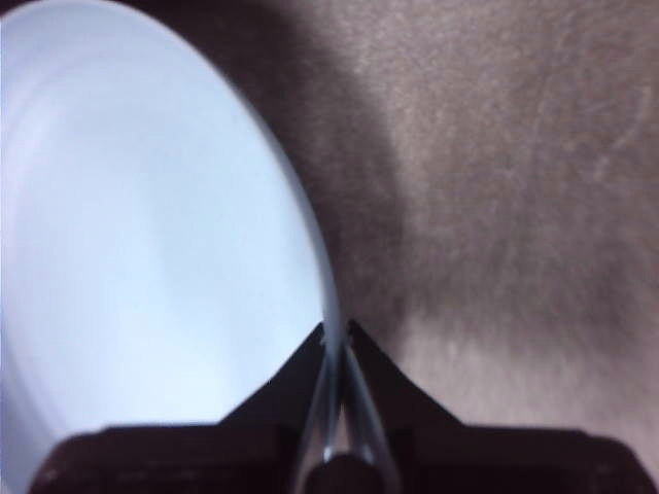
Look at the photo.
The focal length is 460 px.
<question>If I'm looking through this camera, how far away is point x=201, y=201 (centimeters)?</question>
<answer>The z-distance from the camera to point x=201, y=201 is 16.2 centimeters.</answer>
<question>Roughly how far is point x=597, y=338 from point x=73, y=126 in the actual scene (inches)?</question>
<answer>A straight line from point x=597, y=338 to point x=73, y=126 would be 7.6 inches long.</answer>
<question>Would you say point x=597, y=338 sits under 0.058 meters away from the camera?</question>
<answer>No.</answer>
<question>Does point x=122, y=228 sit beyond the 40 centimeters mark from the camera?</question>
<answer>No.</answer>
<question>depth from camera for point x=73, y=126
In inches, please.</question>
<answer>In this image, the depth of point x=73, y=126 is roughly 7.1 inches.</answer>
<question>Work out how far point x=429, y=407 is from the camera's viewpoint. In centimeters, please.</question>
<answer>Point x=429, y=407 lies at roughly 8.6 centimeters from the camera.</answer>
